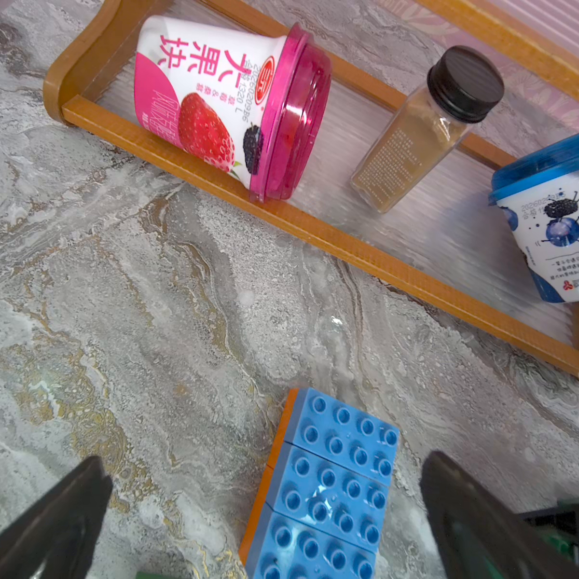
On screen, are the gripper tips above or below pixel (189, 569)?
In the picture, the gripper tips are above pixel (189, 569).
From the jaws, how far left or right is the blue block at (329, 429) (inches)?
It comes to 1.5 inches right.
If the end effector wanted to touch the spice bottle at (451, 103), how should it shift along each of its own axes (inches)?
The gripper should go 4.2 inches right, 3.6 inches up and 5.9 inches forward.
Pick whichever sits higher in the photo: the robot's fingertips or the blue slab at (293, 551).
In the photo, the robot's fingertips appear higher than the blue slab at (293, 551).
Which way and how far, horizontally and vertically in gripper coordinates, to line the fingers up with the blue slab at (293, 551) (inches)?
The sideways and vertical offset from the gripper's axis to the blue slab at (293, 551) is 0.5 inches right and 4.0 inches down.
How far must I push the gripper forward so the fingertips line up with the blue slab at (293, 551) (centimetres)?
2.8 centimetres forward.
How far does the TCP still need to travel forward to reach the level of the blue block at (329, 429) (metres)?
Approximately 0.072 metres.
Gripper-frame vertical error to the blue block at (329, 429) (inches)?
The up/down offset of the blue block at (329, 429) from the tool axis, in gripper coordinates, is 2.7 inches down.
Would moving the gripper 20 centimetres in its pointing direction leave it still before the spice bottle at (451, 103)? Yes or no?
No
